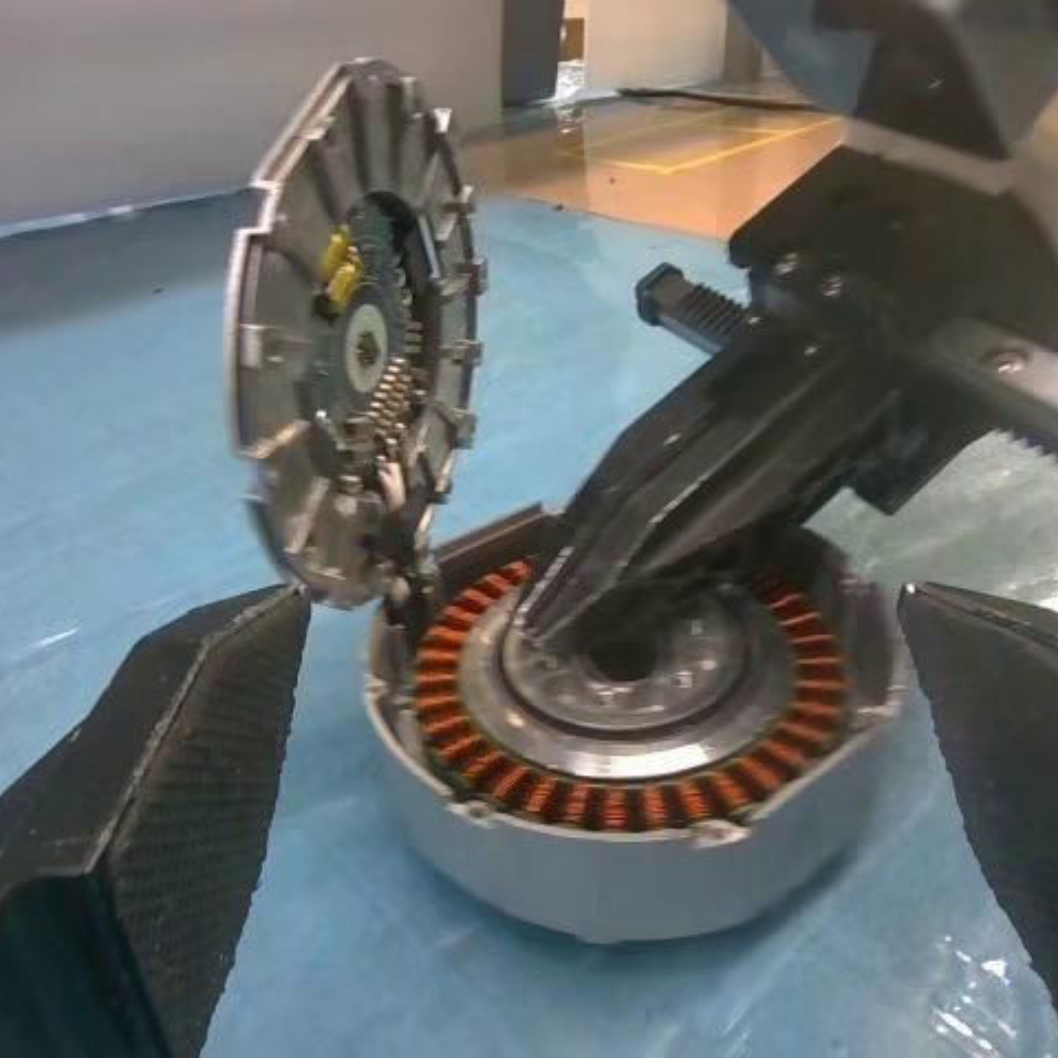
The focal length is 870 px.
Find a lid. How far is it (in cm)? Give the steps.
Location: (355, 270)
Edges: (336, 605), (370, 59)
Apparent span = √((370 - 336)² + (605 - 59)²) = 547 px
Actual span ≈ 7.9 cm
Distance from the camera = focal length · actual span / apparent span = 870 · 7.9 / 547 = 12.6 cm
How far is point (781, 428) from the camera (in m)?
0.145
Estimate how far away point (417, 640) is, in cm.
16.4
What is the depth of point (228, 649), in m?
0.081
